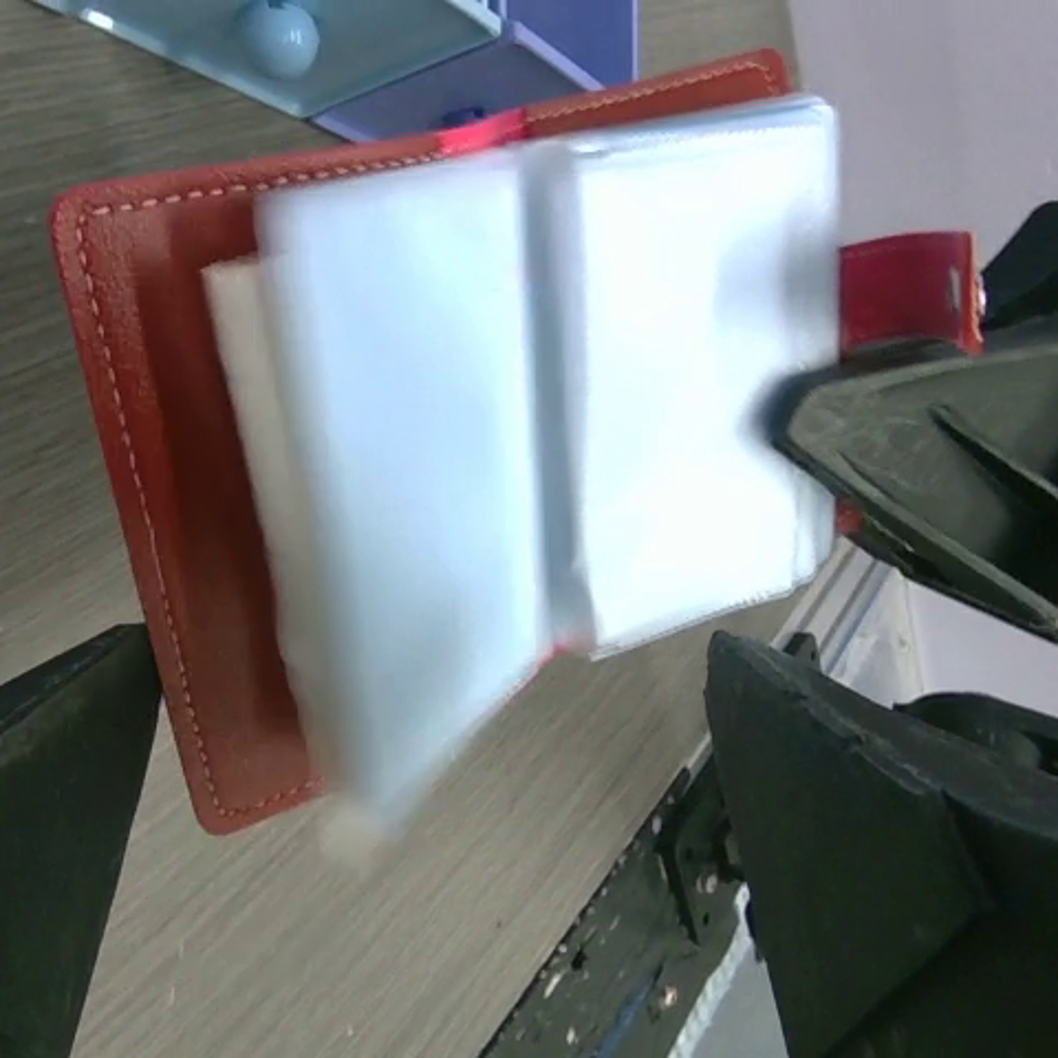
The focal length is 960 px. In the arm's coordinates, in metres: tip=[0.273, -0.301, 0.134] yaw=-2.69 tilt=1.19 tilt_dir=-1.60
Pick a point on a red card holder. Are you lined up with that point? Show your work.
Red card holder: pixel (157, 225)
Going straight down, the gripper lands at: (426, 648)
Offset right in the image ~ -0.050 m
Offset up in the image ~ 0.053 m
Image right, in the arm's axes = (cos(yaw), sin(yaw)) = (cos(-2.69), sin(-2.69)) = (-0.900, -0.436)
Image up, in the arm's axes = (-sin(yaw), cos(yaw)) = (0.436, -0.900)
Move = offset right * image right + offset up * image up = -0.050 * (-0.900, -0.436) + 0.053 * (0.436, -0.900) = (0.068, -0.026) m
New position = tip + move = (0.273, -0.301) + (0.068, -0.026) = (0.341, -0.327) m
Length of the move = sqrt(0.068**2 + (-0.026)**2) = 0.073 m
Lined up (within 0.02 m)? 0.073 >= 0.02, so no
